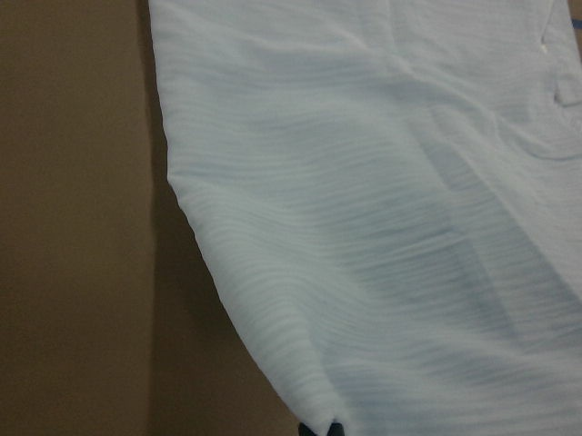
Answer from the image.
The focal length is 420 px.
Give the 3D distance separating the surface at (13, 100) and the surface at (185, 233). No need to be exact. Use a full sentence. Measured point to point, the surface at (13, 100) and the surface at (185, 233) are 0.13 m apart.
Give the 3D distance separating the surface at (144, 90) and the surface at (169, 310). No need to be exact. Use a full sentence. Measured point to point, the surface at (144, 90) and the surface at (169, 310) are 0.14 m apart.
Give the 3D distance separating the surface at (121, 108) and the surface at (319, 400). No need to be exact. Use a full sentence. Measured point to point, the surface at (121, 108) and the surface at (319, 400) are 0.21 m apart.
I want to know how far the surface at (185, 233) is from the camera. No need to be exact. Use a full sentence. The image puts the surface at (185, 233) at a depth of 0.26 m.
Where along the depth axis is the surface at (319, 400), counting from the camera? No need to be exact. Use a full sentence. The camera is separated from the surface at (319, 400) by 0.15 m.
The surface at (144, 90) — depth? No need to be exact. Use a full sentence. The camera's distance to the surface at (144, 90) comes out to 0.27 m.
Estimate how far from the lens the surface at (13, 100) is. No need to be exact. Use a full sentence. The camera is separated from the surface at (13, 100) by 0.25 m.
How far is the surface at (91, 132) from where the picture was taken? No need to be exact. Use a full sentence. The surface at (91, 132) lies at roughly 0.26 m from the camera.
